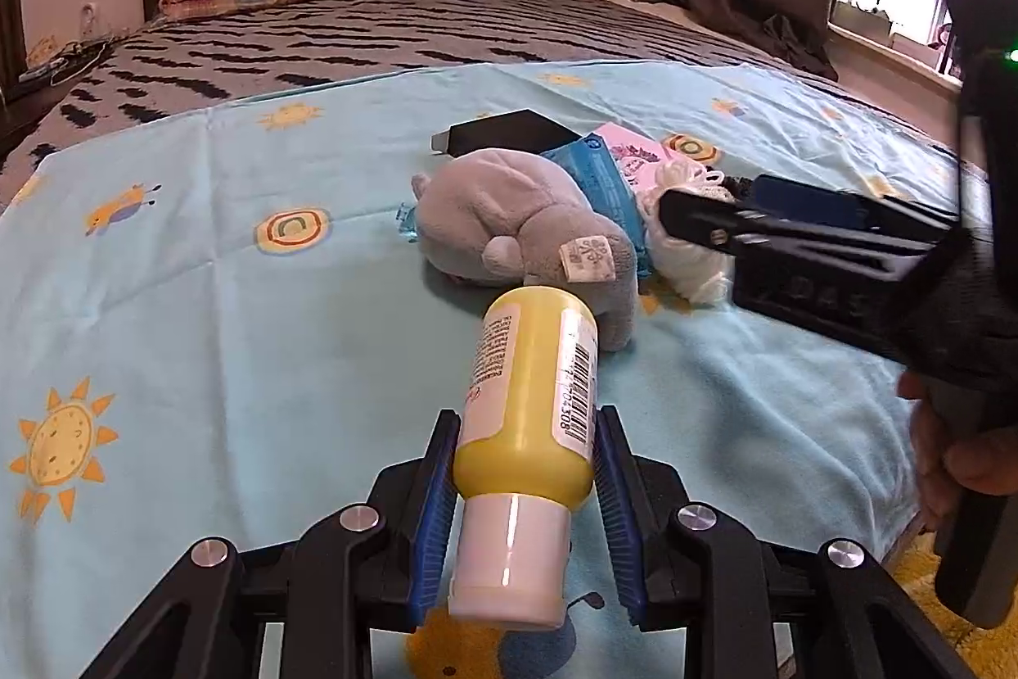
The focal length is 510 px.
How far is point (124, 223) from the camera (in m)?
0.246
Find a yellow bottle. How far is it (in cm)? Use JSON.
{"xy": [521, 469], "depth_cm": 9.3}
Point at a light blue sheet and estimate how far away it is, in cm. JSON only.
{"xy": [263, 381], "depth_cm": 17.0}
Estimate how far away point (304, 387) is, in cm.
17.1
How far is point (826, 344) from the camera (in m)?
0.210
